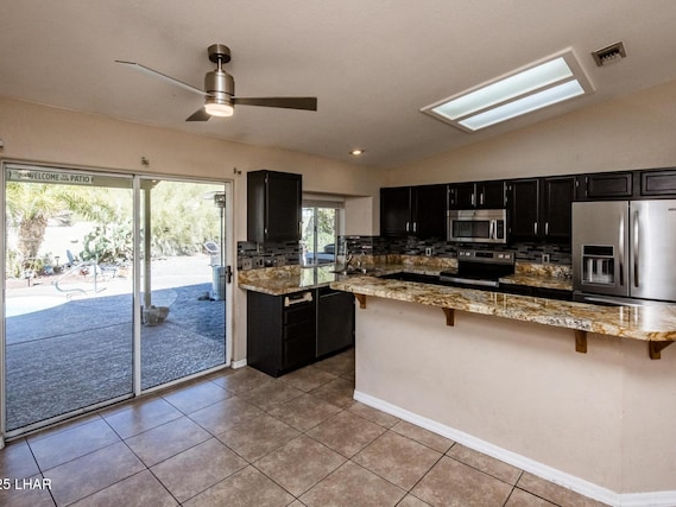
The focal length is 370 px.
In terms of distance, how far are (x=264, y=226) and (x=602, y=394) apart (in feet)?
10.4

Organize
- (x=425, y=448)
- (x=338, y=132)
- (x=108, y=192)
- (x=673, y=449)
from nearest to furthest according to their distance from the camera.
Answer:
(x=673, y=449), (x=425, y=448), (x=108, y=192), (x=338, y=132)

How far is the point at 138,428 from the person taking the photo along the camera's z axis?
2.95m

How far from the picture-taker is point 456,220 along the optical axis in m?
4.88

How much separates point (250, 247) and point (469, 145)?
129 inches

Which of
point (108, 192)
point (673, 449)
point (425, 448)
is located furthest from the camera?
point (108, 192)

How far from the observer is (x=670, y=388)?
198cm

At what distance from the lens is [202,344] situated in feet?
13.5

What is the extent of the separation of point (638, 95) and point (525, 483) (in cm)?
398

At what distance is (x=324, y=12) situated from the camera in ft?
6.73

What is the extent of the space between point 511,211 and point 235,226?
10.7ft

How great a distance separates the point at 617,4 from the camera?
2215mm

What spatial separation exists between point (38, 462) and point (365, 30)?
3542 millimetres

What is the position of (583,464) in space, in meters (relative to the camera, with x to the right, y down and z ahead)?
(1.44, 1.24, 2.13)

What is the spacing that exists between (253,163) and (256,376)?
91.7 inches

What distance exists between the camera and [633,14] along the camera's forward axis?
7.68 feet

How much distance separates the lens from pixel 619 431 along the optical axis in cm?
202

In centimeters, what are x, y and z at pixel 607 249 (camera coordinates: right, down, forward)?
(260, -3, 351)

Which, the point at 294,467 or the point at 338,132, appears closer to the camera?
the point at 294,467

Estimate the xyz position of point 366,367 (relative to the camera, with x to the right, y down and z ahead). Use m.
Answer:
(0.25, 1.00, 3.24)

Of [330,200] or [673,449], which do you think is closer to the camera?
[673,449]

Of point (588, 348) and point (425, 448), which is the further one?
point (425, 448)

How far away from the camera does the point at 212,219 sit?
4.01 m
